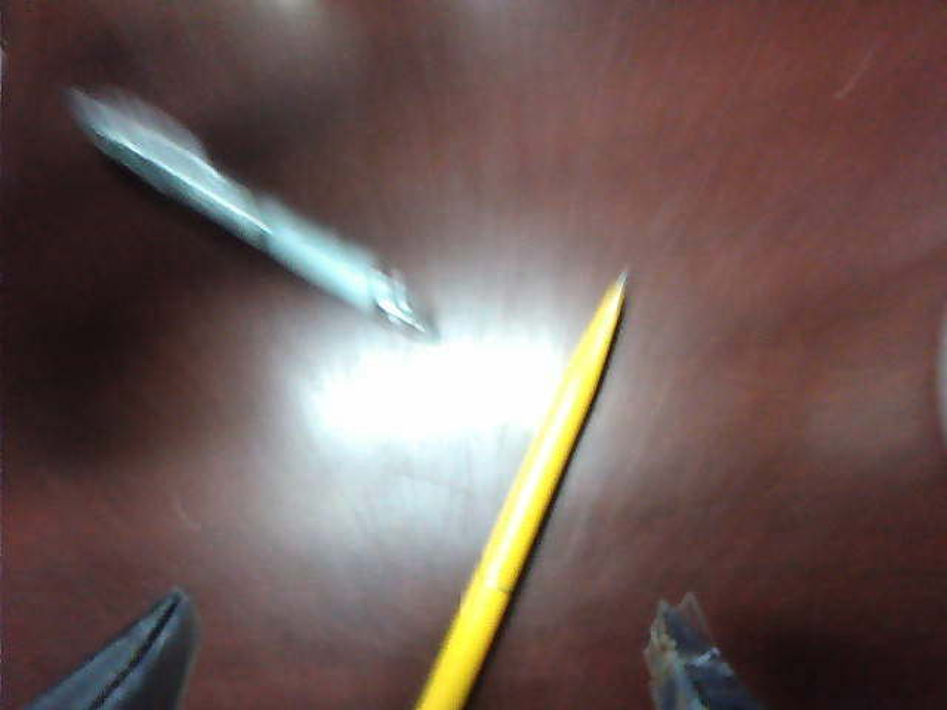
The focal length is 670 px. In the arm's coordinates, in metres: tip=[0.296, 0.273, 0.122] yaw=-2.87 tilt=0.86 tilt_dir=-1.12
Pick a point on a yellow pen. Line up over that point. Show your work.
Yellow pen: pixel (533, 488)
Where the gripper would land: (502, 591)
Gap right in the picture ≈ 0.007 m
Gap up in the picture ≈ 0.024 m
Picture right, in the arm's axes = (cos(yaw), sin(yaw)) = (cos(-2.87), sin(-2.87)) = (-0.963, -0.268)
Picture up, in the arm's axes = (-sin(yaw), cos(yaw)) = (0.268, -0.963)
Move = gap right × picture right + gap up × picture up = 0.007 × (-0.963, -0.268) + 0.024 × (0.268, -0.963) = (0.000, -0.025) m
Goal = tip + move = (0.296, 0.273) + (0.000, -0.025) = (0.296, 0.248) m
Distance to move = √(0.000² + (-0.025)²) = 0.025 m
Lined up already (within 0.02 m)? 0.025 ≥ 0.02, so no
